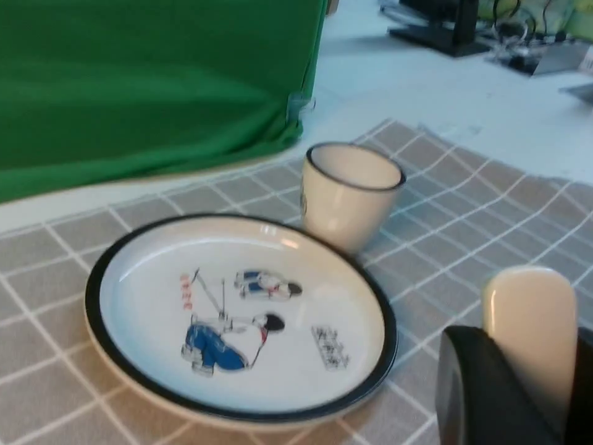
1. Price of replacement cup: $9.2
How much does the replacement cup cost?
$9.2
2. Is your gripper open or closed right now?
I can't tell for sure, because only part of the gripper is visible at the lower right edge.
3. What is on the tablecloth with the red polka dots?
The cloth has a grey check pattern, not red polka dots.
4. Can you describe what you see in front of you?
A round, dark-rimmed plate decorated with cartoon figures sits on a checked cloth, with a small cream cup just behind it. Green fabric hangs or stands at the back left, and some dark equipment and cables are on a white surface at the back right. Part of a black and cream gripper shows at the lower right.
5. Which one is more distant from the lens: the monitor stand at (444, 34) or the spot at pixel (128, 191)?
Looks like the monitor stand at (444, 34).
